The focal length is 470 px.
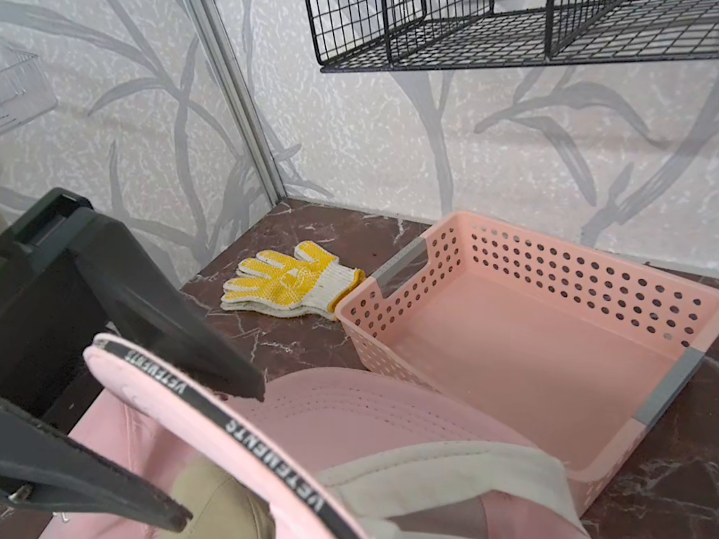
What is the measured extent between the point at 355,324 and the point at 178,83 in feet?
1.76

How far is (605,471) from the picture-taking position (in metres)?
0.32

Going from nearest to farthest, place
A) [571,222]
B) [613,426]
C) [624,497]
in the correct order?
1. [624,497]
2. [613,426]
3. [571,222]

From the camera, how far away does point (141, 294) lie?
0.17 meters

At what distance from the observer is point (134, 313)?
175 mm

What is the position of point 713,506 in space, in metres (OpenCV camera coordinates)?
(0.268, 0.170, 0.358)

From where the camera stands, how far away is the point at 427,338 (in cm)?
55.7

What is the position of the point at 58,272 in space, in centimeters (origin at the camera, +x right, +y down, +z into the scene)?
(-10.7, 0.2, 16.4)

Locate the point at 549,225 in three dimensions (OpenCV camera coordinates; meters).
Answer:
(0.251, -0.050, 0.656)

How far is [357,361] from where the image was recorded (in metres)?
0.56

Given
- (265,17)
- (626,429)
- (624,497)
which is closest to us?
(626,429)

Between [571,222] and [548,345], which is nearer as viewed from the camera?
[548,345]

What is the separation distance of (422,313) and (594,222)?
0.24 metres

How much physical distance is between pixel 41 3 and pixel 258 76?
317 mm

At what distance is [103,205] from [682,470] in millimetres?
805

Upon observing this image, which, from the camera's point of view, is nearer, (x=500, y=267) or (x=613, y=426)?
(x=613, y=426)

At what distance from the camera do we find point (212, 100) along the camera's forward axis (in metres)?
0.87

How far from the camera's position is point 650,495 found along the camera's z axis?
37.5 centimetres

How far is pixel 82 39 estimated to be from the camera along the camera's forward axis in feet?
2.30

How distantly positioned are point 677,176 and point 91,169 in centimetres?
77.8

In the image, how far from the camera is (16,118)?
0.65m

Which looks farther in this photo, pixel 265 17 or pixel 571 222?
pixel 265 17

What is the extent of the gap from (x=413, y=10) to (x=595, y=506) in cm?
52.0
